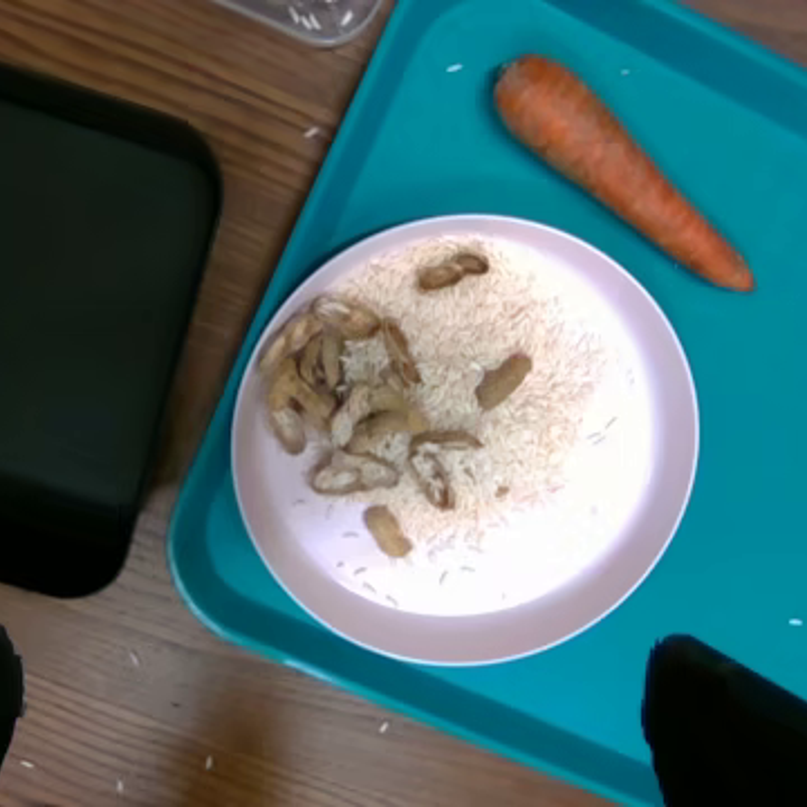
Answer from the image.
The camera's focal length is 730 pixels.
<question>Looking at the image, is the round plate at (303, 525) situated on the gripper's left or right? Reply in plain English.</question>
<answer>Left, as far as I can tell.</answer>
<question>gripper cam: up or down to line up with the carrot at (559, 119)? Reply in plain English.</question>
<answer>Looks like up.</answer>
<question>What's the depth of the carrot in this frame? Reply in plain English.</question>
<answer>259mm, roughly.</answer>
<question>Report the distance the round plate lies ahead of the fingertips along the gripper's heading. Reply in plain English.</question>
<answer>187mm from the fingertips.</answer>
<question>sideways move needed to align with the carrot? Reply in plain English.</question>
<answer>81mm right, roughly.</answer>
